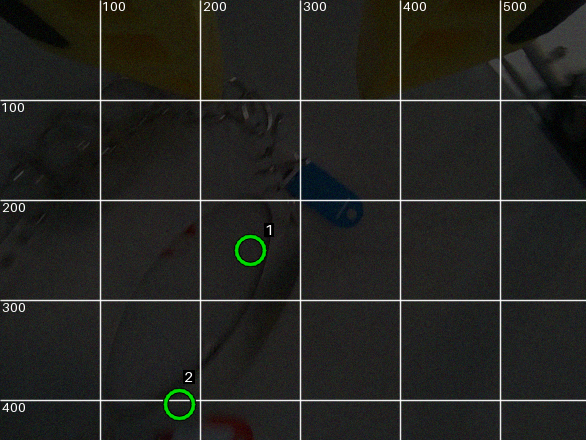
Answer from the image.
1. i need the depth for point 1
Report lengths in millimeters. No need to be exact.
186
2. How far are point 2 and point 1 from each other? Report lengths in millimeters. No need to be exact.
80
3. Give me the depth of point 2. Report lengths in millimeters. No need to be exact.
169
